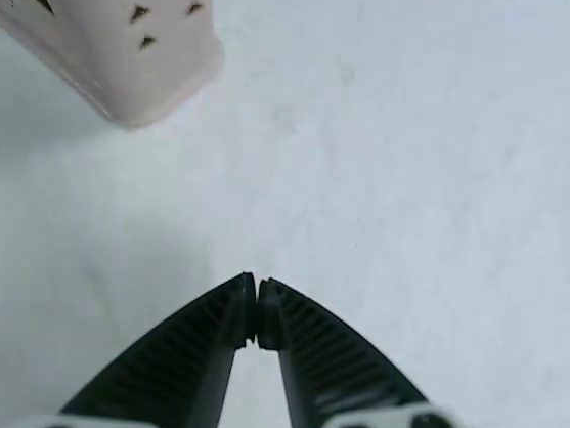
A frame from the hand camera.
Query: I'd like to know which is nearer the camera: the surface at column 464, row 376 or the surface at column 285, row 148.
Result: The surface at column 464, row 376
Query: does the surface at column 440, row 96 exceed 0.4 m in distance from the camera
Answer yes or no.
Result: No
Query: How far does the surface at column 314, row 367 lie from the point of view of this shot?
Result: 0.096 m
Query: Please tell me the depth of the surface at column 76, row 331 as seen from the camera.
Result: 0.195 m
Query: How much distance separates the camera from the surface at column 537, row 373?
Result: 0.200 m
